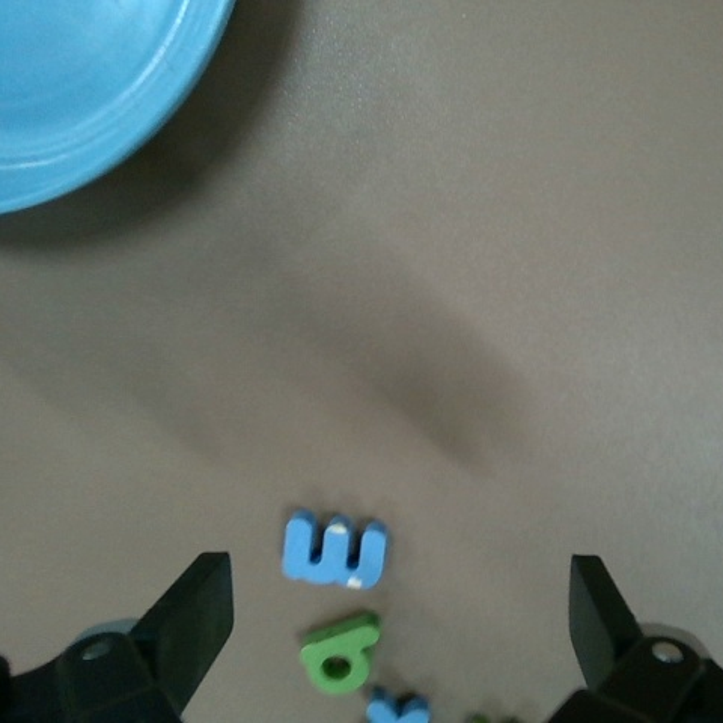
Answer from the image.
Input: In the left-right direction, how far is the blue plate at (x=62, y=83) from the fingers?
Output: It's 11.0 cm to the left.
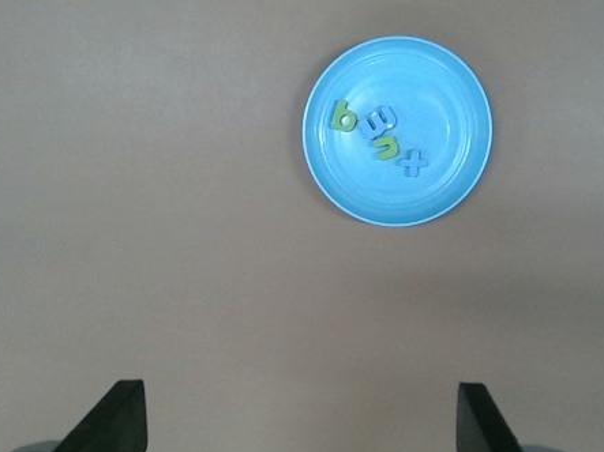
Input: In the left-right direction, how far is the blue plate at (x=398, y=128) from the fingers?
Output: It's 8.0 cm to the right.
